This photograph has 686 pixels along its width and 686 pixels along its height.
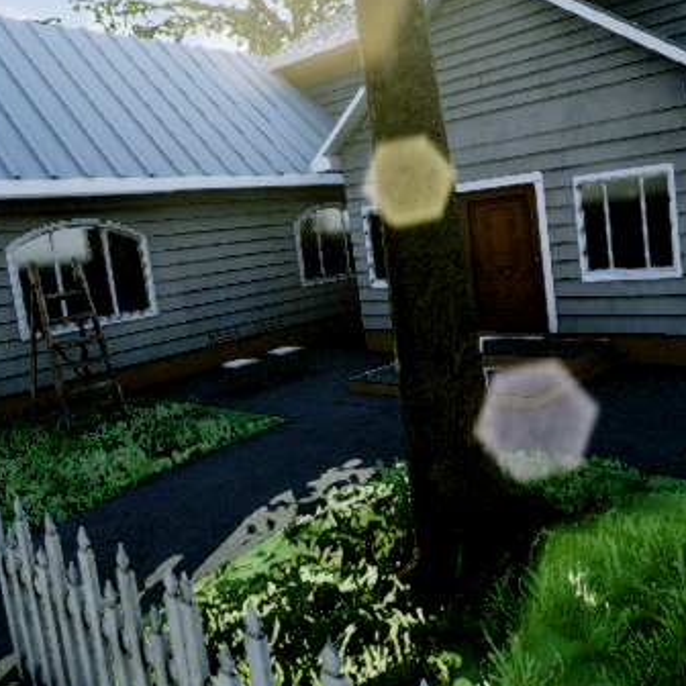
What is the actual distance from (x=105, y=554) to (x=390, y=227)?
138 inches

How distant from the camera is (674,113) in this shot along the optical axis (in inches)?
273

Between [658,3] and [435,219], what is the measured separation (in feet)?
27.9

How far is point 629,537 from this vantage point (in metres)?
4.07

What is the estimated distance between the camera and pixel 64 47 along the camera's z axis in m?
12.7

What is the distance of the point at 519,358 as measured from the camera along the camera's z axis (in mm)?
8212

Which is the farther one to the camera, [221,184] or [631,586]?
[221,184]

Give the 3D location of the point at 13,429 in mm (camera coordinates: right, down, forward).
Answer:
(-4269, 1083, 9877)

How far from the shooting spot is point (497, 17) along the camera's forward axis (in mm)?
8395

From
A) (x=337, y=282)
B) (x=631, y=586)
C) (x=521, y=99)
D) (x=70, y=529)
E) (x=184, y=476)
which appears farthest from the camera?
(x=337, y=282)

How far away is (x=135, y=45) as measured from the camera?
548 inches

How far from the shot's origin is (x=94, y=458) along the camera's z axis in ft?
25.8

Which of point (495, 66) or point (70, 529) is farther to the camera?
point (495, 66)

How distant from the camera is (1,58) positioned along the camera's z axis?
37.9 feet

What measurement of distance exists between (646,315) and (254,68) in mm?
11403

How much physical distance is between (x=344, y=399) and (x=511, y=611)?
17.1 ft

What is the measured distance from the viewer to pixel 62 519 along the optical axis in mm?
6499

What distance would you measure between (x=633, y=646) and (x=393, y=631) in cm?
124

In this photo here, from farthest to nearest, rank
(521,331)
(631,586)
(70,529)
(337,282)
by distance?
(337,282) > (521,331) > (70,529) > (631,586)

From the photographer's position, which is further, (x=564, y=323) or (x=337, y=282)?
(x=337, y=282)

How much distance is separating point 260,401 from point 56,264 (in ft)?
12.5

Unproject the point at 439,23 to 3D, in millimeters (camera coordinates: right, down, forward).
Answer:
(1428, -4706, 9107)

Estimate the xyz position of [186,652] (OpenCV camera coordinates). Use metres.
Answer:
(-0.54, 1.13, 2.69)
